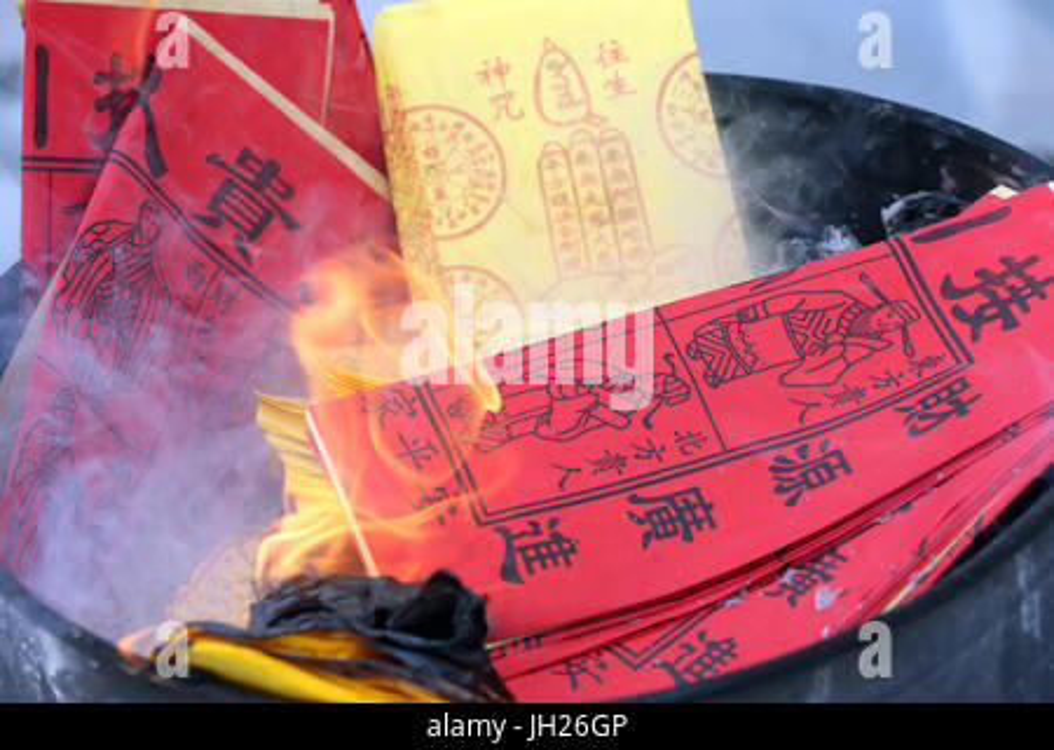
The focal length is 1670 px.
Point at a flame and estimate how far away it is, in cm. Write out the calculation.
Location: (338, 369)
Opposite edges: (312, 575), (385, 249)
Size in the image = sqrt((385 - 312)^2 + (575 - 249)^2) = 334 px
True size: about 9.0 cm
Depth = focal length * true size / size in the image = 1670 * 9.0 / 334 = 45.0 cm
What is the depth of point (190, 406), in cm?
42.2
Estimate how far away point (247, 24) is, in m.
0.450
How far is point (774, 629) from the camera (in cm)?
34.9
